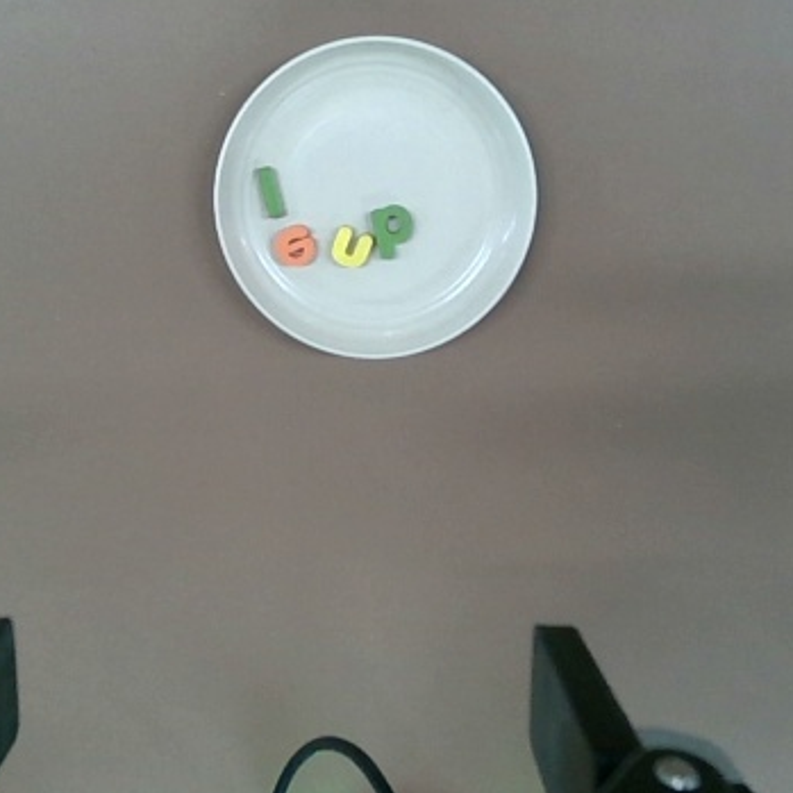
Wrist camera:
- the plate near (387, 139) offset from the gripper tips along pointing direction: 0.402 m.
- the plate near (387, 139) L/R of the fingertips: Right.
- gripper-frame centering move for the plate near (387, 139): 0.044 m right / 0.129 m up.
